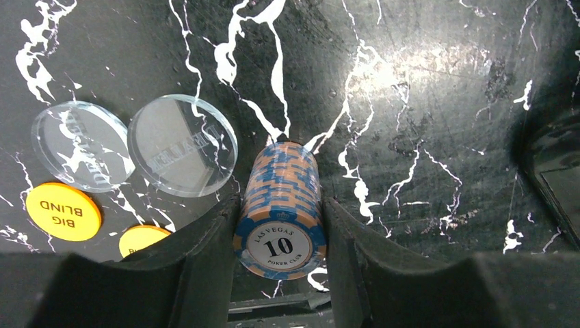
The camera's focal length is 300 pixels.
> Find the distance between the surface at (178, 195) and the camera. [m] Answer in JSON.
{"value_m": 0.194}
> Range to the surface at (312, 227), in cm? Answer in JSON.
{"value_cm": 11.9}
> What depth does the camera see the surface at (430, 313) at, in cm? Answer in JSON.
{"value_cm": 4.6}
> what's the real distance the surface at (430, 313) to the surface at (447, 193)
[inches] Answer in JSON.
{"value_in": 6.4}
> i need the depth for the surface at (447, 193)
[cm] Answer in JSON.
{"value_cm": 18.8}
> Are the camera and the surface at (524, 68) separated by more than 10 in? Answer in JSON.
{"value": false}
